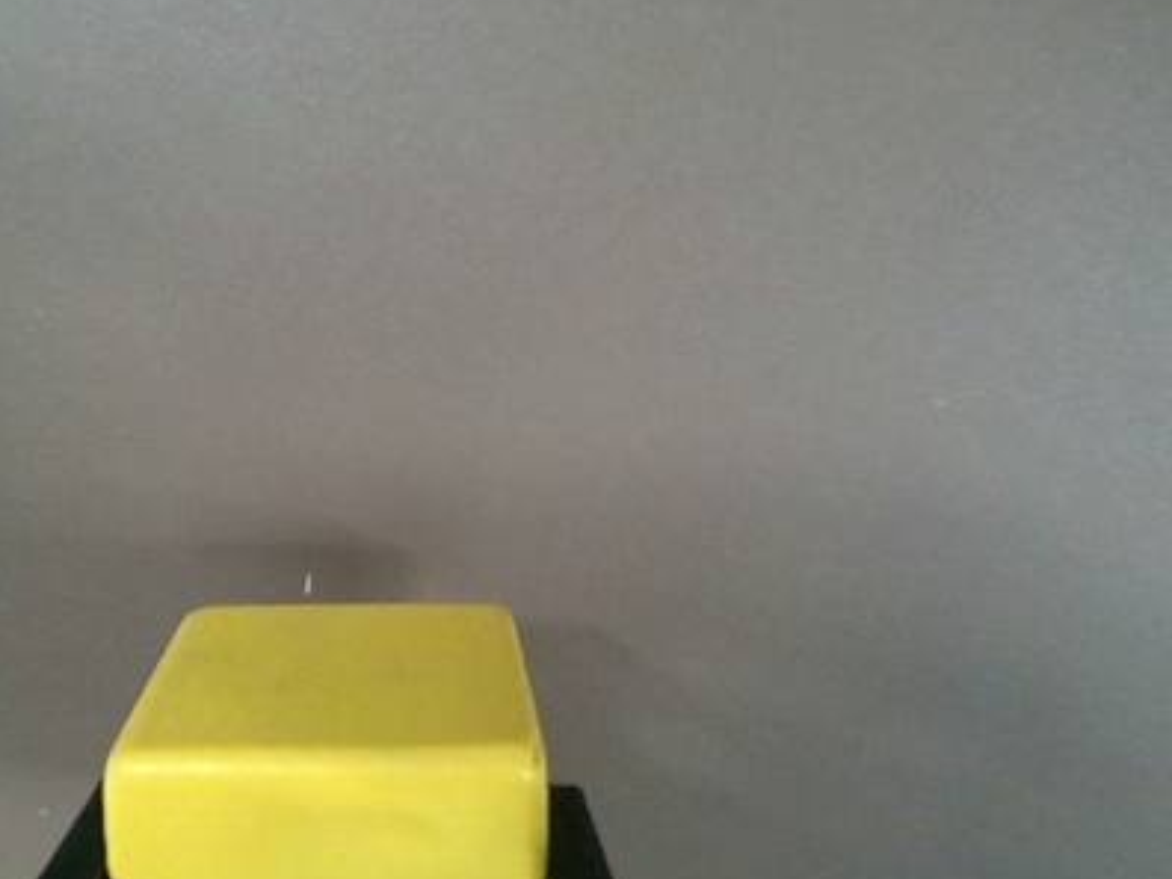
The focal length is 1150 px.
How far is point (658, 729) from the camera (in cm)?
20.6
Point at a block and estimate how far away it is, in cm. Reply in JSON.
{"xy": [329, 856], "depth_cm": 12.6}
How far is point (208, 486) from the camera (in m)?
0.203
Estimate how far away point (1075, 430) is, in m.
0.193
